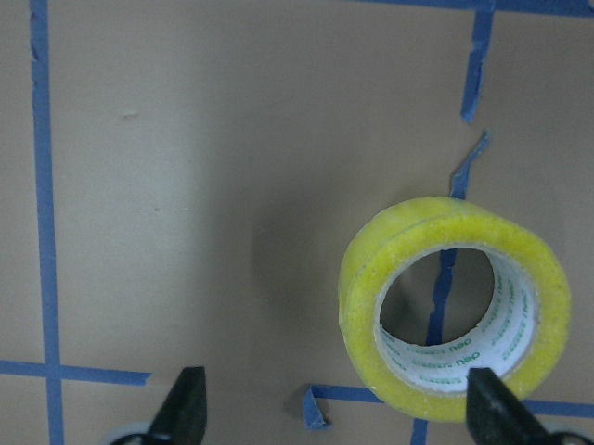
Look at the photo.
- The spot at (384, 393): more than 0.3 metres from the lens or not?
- No
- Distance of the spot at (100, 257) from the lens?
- The camera is 0.247 metres from the spot at (100, 257).
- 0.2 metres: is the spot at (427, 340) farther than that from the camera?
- Yes
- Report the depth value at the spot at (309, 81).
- 0.222 metres, roughly.
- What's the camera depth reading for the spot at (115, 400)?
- Estimated at 0.269 metres.
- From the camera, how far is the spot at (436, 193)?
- Estimated at 0.233 metres.
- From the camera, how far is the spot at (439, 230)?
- It's roughly 0.188 metres from the lens.
